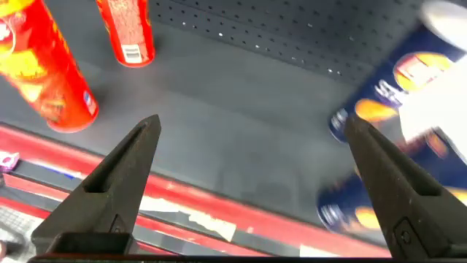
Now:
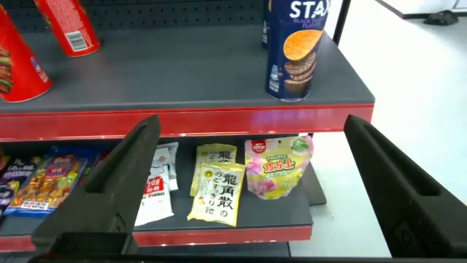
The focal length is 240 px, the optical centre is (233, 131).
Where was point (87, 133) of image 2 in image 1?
hidden
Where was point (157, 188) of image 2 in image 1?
hidden
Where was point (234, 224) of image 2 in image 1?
[229, 238]
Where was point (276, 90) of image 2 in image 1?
[331, 222]
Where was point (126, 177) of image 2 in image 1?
on the gripper
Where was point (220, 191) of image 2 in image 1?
hidden
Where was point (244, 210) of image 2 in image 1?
hidden
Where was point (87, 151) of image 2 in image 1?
hidden
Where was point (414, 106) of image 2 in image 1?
hidden
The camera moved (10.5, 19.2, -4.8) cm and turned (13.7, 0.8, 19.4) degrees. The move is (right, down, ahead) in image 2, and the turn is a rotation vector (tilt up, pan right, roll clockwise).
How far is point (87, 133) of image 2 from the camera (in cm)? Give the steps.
In image 1: hidden, so can't triangulate
Depth by eye: about 33.7 cm
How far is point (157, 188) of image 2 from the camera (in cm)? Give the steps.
In image 1: hidden, so can't triangulate
Depth by eye: about 68.1 cm
